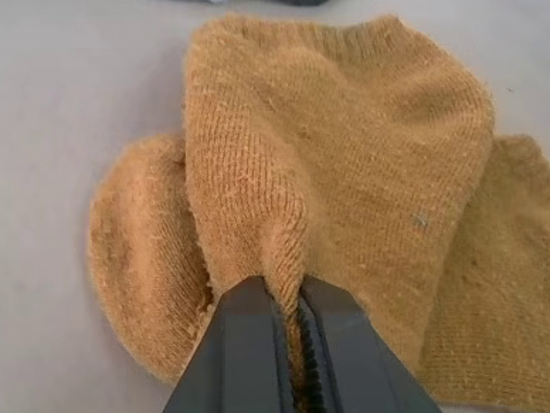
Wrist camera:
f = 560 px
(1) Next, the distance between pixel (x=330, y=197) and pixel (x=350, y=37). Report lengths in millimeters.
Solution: 66
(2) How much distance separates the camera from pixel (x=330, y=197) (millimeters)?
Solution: 136
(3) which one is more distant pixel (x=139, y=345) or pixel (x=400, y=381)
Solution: pixel (x=139, y=345)
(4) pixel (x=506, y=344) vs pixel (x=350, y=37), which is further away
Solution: pixel (x=350, y=37)
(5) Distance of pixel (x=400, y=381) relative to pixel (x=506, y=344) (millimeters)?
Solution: 83
